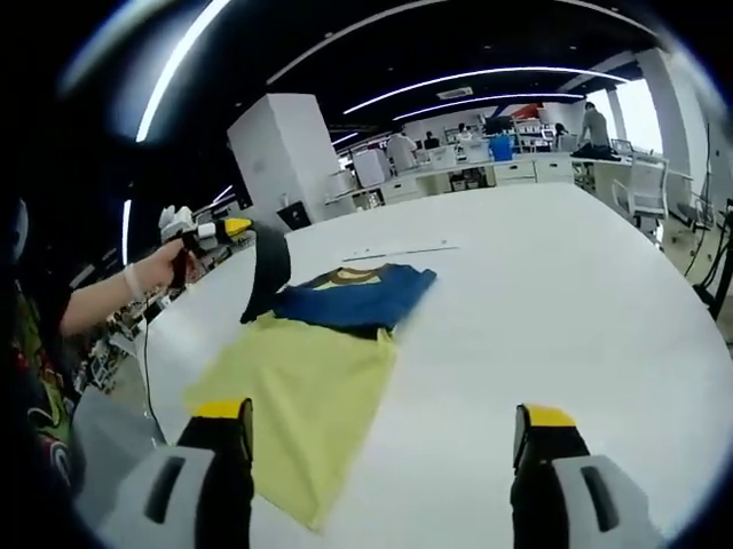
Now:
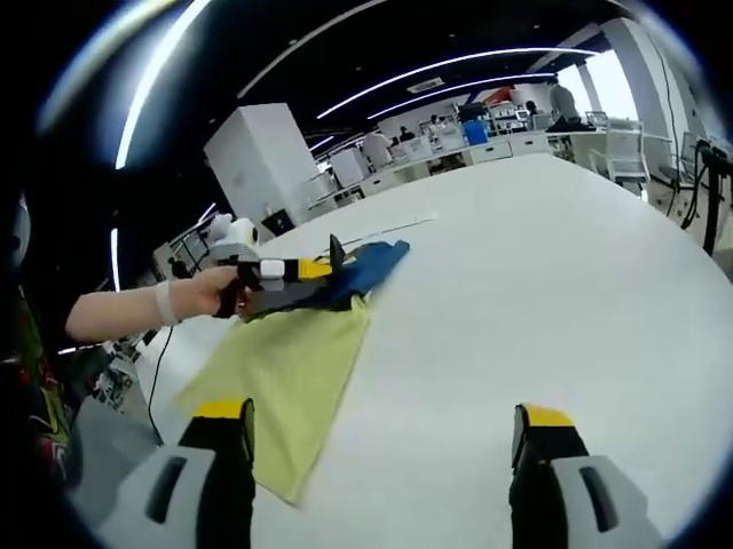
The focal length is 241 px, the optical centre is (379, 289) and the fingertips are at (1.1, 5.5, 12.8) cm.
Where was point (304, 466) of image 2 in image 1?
[327, 499]
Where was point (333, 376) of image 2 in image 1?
[357, 410]
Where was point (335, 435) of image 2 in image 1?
[358, 470]
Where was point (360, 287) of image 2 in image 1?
[386, 320]
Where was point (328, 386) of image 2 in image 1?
[351, 419]
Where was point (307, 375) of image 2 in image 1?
[329, 403]
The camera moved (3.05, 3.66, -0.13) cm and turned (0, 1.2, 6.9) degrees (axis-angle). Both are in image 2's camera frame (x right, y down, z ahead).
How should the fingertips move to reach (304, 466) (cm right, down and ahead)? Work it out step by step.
Match in image 1: (327, 499)
Lens distortion: too large to triangulate
Depth by eye: about 13.2 cm
Right of the camera: about -5.4 cm
Down from the camera: about 12.7 cm
Offset = (right, down, depth) - fingertips = (-5.4, 12.7, 13.2) - (1.1, 5.5, 12.8) = (-6.5, 7.2, 0.4) cm
Between the fingers? no
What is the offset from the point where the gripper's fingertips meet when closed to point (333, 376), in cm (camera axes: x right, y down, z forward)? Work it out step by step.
Match in image 1: (357, 410)
Lens distortion: too large to triangulate
Depth by eye: about 20.5 cm
Right of the camera: about -4.1 cm
Down from the camera: about 7.9 cm
Offset = (right, down, depth) - fingertips = (-4.1, 7.9, 20.5) - (1.1, 5.5, 12.8) = (-5.2, 2.4, 7.7) cm
Between the fingers? no
